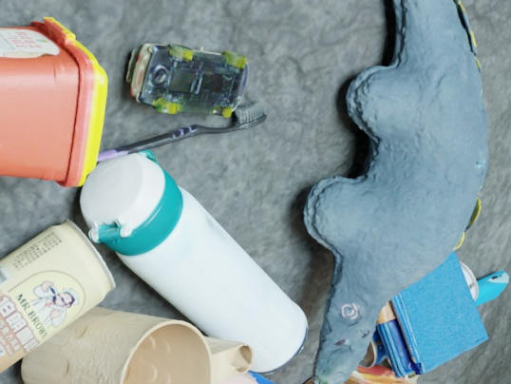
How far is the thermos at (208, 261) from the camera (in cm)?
62.2
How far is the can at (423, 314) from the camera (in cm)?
81.0
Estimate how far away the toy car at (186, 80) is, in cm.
56.0
